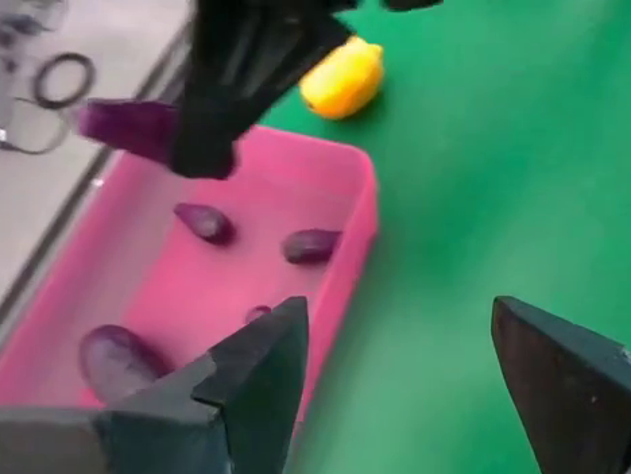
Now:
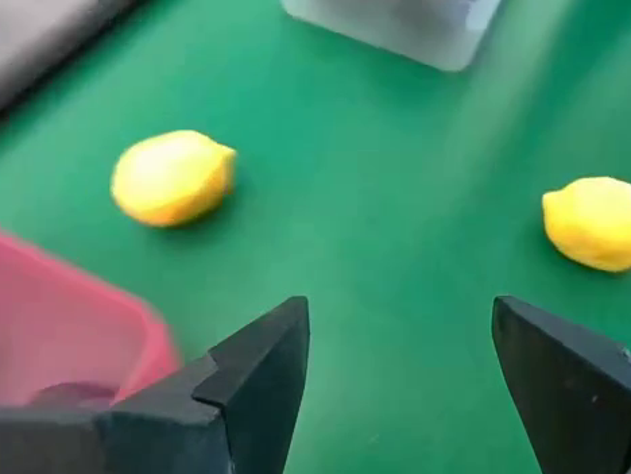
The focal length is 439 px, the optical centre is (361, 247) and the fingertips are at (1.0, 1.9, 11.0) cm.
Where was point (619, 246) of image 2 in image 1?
out of view
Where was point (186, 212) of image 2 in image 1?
[356, 101]
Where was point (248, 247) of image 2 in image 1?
[407, 123]
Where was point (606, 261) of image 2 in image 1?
out of view
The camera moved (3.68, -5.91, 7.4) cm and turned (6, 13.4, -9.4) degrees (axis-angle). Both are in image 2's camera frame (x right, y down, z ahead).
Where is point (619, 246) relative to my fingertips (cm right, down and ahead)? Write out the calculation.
In image 1: out of view, so can't triangulate
Depth ≈ 24.9 cm
Right of the camera ≈ 14.8 cm
Down from the camera ≈ 0.0 cm
Offset = (right, down, depth) − fingertips = (14.8, 0.0, 24.9) − (1.0, 1.9, 11.0) = (13.8, -1.9, 13.9) cm
Is that point where the fingertips would close? no
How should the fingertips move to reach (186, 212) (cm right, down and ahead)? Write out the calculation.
In image 1: (356, 101)
Lens distortion: small
Without the rotation = (356, 101) rotated by (-6, -13.4, 9.4) degrees = (274, 140)
Disparity in x = 274 − 186 = 88 px
Pixels from centre = 274 − 361 = -87 px
Depth = (focal length × move right − pixels from centre × move ahead) ÷ disparity = (439 × 3.68 − (-87) × 7.4) ÷ 88 = (1615.52 − (-643.8)) ÷ 88 = 2259.32 ÷ 88 = 25.7 cm
Right of the camera = (x − centre x) × depth ÷ focal length = (186 − 361) × 25.7 ÷ 439 = -10.2 cm
Down from the camera = (y − centre y) × depth ÷ focal length = (212 − 247) × 25.7 ÷ 439 = -2.0 cm
Offset = (right, down, depth) − fingertips = (-10.2, -2.0, 25.7) − (1.0, 1.9, 11.0) = (-11.2, -3.9, 14.7) cm
Is that point where the fingertips would close? no
